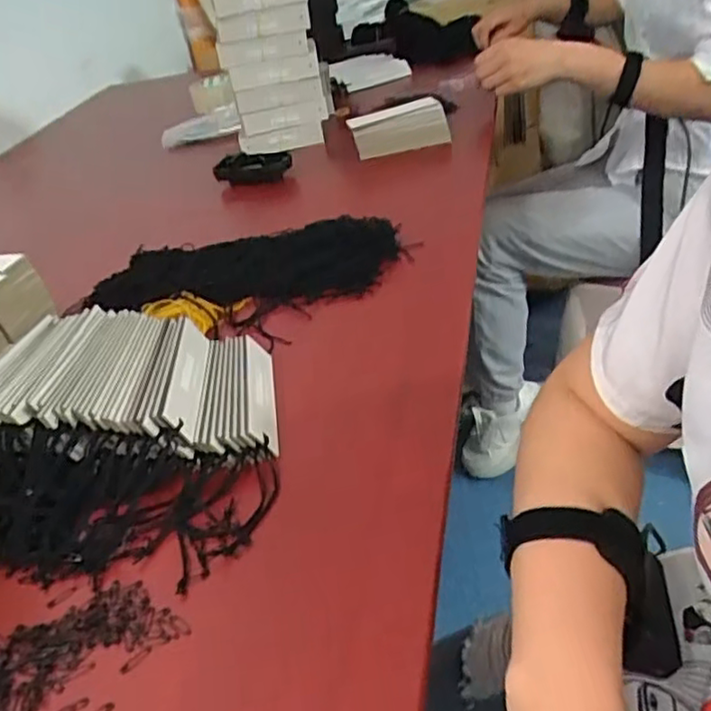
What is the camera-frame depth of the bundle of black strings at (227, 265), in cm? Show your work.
Edges: (87, 297), (404, 247)
True size across the line of sight ≈ 33.2 cm
Apparent size = sqrt((404 - 87)^2 + (297 - 247)^2) = 321 px
Focal length ≈ 660 px
Distance from the camera = focal length * true size / apparent size = 660 * 33.2 / 321 = 68.3 cm
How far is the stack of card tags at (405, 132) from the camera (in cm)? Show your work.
Edges: (354, 142), (447, 117)
True size across the line of sight ≈ 13.5 cm
Apparent size = sqrt((447 - 354)^2 + (142 - 117)^2) = 96 px
Distance from the camera = focal length * true size / apparent size = 660 * 13.5 / 96 = 92.8 cm
